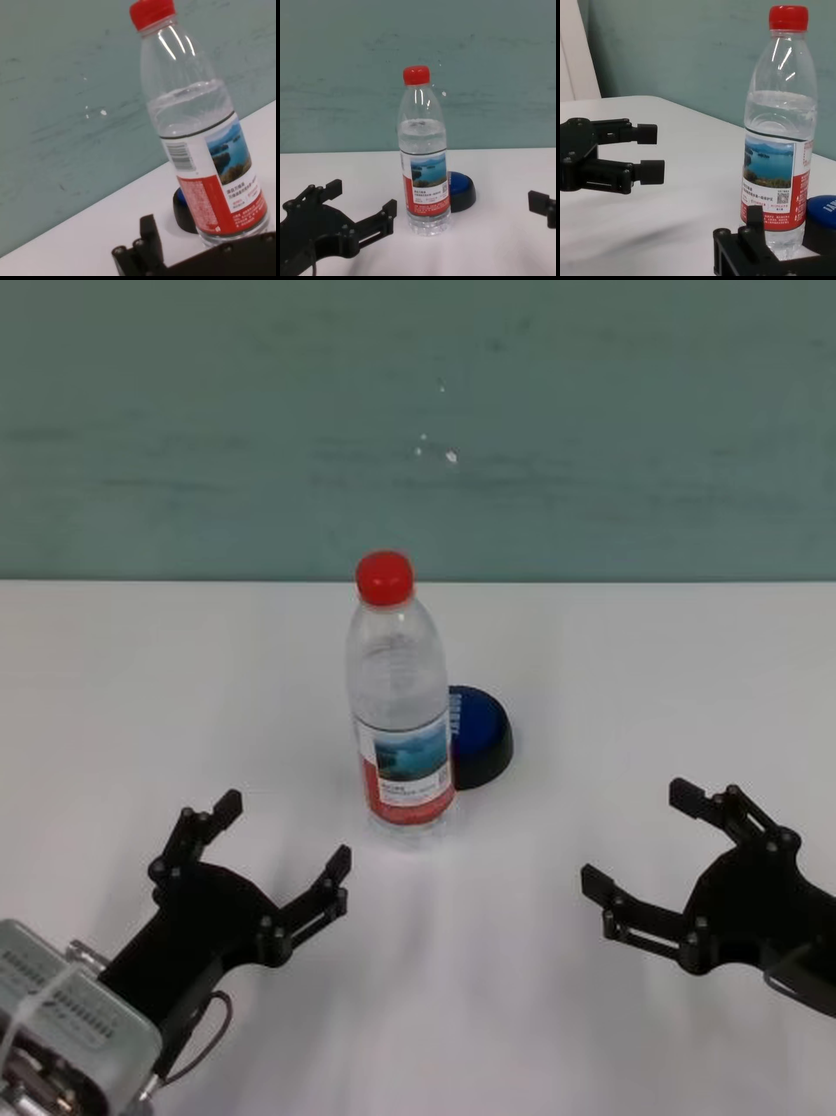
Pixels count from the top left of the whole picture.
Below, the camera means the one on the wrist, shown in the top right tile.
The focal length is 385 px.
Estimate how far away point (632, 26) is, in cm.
108.8
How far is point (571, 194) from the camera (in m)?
0.48
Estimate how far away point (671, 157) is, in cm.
62.1
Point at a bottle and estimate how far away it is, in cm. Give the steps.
Location: (777, 134)
Edge pixels: (745, 127), (813, 134)
Apparent span = sqrt((813 - 745)^2 + (134 - 127)^2) = 68 px
Real span ≈ 5.9 cm
Distance from the camera = focal length * real span / apparent span = 385 * 5.9 / 68 = 33.4 cm
